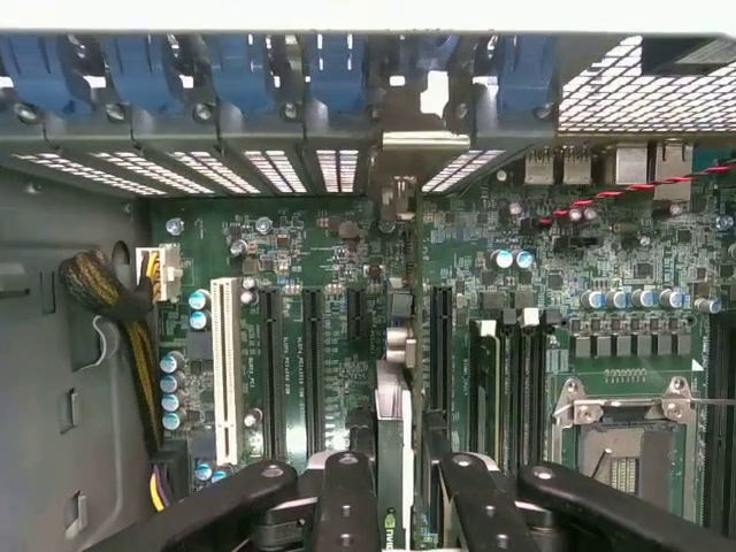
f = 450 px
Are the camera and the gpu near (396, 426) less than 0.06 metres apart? Nope.
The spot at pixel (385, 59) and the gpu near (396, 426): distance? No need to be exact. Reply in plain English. Straight-line distance, the spot at pixel (385, 59) to the gpu near (396, 426): 0.10 metres.
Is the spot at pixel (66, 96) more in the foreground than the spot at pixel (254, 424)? Yep.
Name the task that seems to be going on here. Installing or removing a graphics card
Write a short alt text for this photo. A black robotic gripper reaches into an open desktop computer above its green motherboard.
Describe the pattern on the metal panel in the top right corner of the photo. The panel is perforated with a dense grid of small holes that let bright light through.
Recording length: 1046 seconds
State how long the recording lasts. 1046 seconds
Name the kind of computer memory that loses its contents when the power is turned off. RAM (volatile memory)
